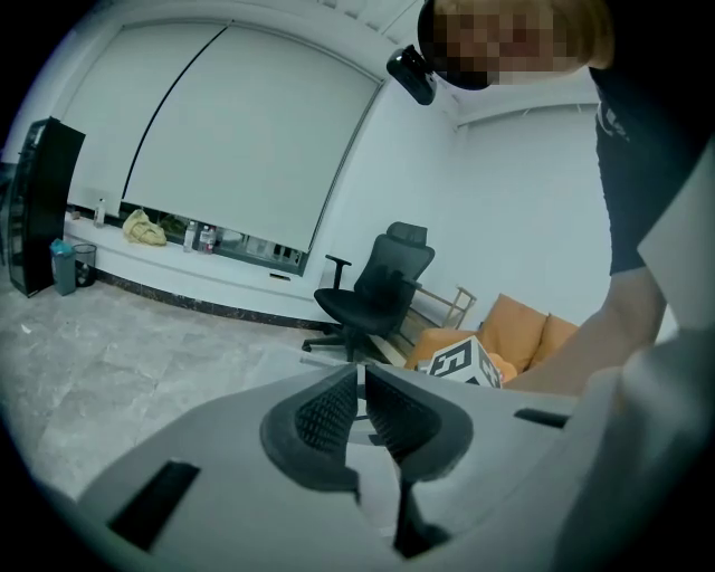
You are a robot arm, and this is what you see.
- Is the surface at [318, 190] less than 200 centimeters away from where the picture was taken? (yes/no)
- Yes.
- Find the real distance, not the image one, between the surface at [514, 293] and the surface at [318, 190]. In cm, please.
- 165.0 centimeters.
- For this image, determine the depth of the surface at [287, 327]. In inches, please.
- 49.9 inches.
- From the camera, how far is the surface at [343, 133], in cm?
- 116.9 centimeters.
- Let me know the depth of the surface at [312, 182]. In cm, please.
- 120.7 centimeters.
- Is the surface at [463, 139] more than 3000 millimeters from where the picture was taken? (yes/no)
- No.
